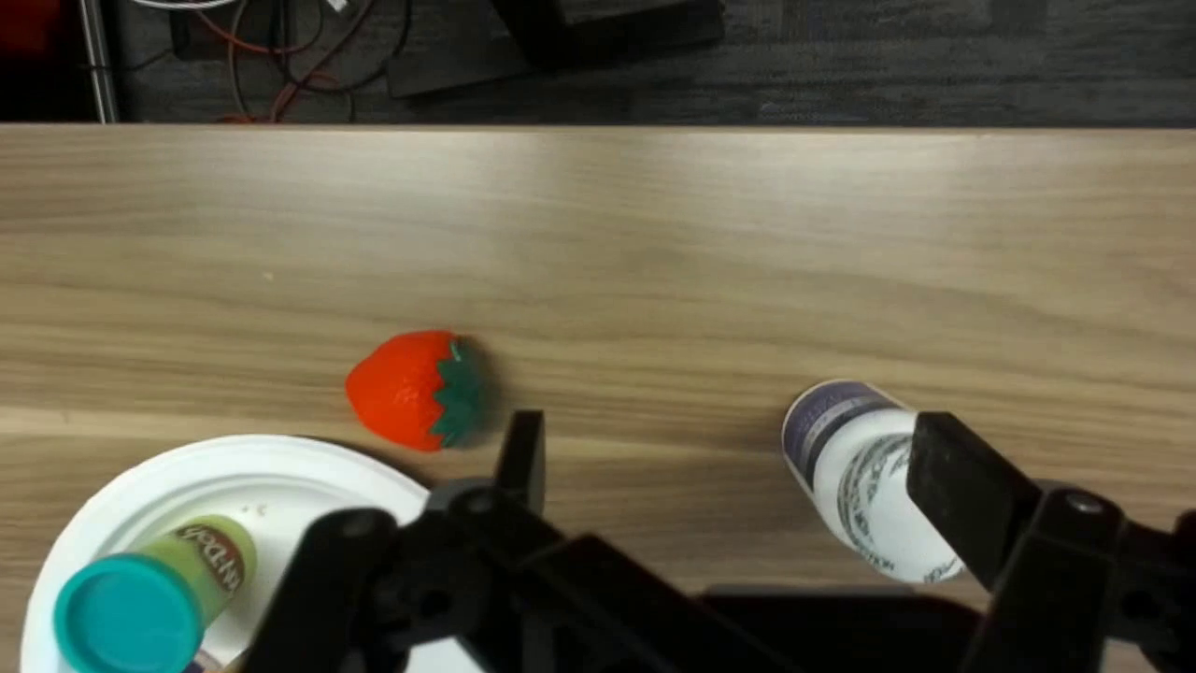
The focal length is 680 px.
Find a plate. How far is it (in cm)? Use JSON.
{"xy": [280, 458], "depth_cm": 27.0}
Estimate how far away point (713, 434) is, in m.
0.276
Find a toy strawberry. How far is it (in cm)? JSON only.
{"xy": [402, 391], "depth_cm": 24.0}
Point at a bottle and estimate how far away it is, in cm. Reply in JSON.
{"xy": [862, 479], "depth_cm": 19.1}
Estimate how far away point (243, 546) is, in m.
0.287
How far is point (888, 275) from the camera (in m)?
0.264
